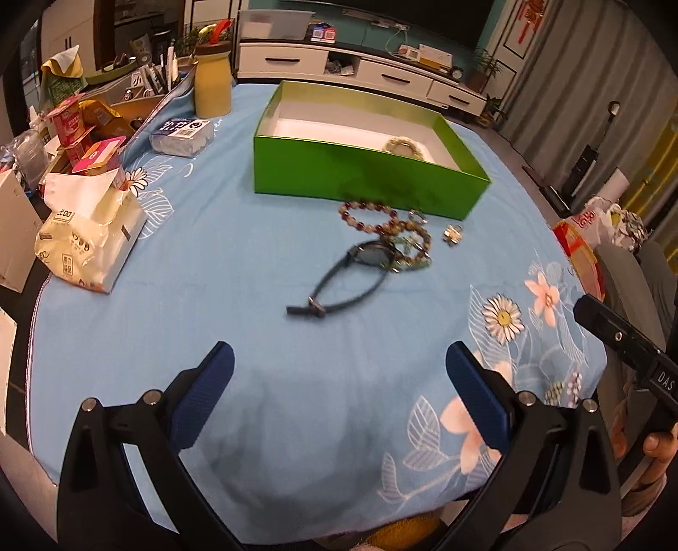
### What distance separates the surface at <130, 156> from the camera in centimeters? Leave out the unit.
25.4

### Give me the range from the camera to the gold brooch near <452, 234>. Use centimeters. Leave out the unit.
28.6

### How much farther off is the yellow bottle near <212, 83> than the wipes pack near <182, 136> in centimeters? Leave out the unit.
4.4

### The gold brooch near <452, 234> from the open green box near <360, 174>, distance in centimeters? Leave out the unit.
12.9

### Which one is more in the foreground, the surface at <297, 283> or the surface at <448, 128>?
surface at <297, 283>

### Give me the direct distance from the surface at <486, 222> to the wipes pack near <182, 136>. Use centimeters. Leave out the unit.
44.3

